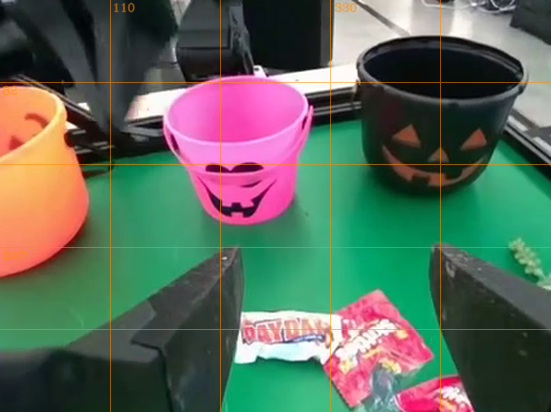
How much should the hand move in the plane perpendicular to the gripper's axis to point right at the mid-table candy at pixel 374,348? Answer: right by 0.055 m, down by 0.182 m
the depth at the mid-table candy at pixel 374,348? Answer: about 0.345 m
